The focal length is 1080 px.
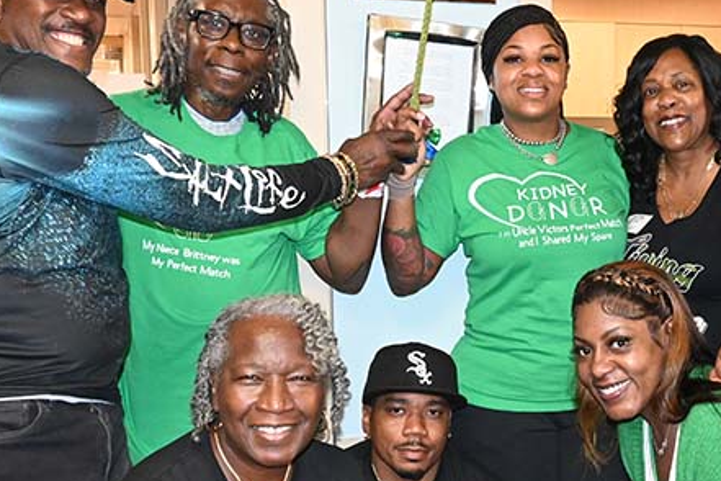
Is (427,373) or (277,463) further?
(427,373)

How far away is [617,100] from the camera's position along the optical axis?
2.53m

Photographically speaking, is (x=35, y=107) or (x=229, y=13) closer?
(x=35, y=107)

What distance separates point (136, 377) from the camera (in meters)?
2.16

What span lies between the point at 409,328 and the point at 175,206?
1.16m

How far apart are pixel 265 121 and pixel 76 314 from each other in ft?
2.23

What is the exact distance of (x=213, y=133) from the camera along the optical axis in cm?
219

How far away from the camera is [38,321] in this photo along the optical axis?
5.52 feet

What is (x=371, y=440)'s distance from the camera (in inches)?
91.1

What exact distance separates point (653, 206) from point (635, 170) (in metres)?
0.10

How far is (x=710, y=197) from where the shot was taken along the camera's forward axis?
2321 millimetres

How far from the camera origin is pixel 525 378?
2.29m

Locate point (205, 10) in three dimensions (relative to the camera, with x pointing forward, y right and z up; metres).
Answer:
(2.13, -0.29, 0.43)

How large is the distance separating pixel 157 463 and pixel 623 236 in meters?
1.13

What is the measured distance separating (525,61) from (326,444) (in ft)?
3.11

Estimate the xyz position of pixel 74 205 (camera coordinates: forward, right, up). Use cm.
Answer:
(172, -43, 5)

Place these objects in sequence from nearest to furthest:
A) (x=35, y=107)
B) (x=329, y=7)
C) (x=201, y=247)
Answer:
(x=35, y=107), (x=201, y=247), (x=329, y=7)

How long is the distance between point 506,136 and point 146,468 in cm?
109

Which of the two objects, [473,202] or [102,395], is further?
[473,202]

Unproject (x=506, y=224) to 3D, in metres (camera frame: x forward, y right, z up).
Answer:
(2.30, 0.31, 0.03)

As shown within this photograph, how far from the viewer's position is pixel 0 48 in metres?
1.67

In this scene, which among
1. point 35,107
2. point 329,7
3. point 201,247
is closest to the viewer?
point 35,107

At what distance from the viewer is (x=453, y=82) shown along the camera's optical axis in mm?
2771
